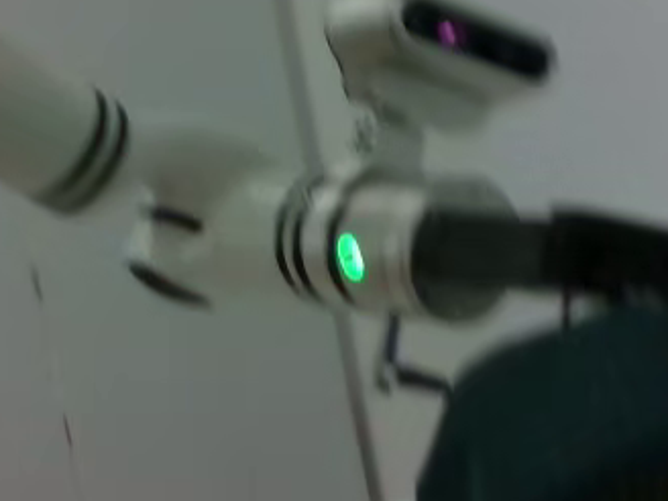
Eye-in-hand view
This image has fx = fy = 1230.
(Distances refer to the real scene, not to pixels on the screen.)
Can you estimate how far the spot at pixel 314,383 is from the spot at pixel 237,208? Roughly is fine. Answer: 1.1 m.
Compute the depth of the spot at pixel 237,208 in camera coordinates. Roughly is fine. Answer: 0.6 m.
Quick one: depth of the spot at pixel 145,477? Roughly is fine. Answer: 1.6 m.
distance camera the spot at pixel 284,337
Roughly is fine. Answer: 1.6 m.
At what distance from the camera does the spot at pixel 314,383 appear? Roughly is fine. Answer: 1.6 m.
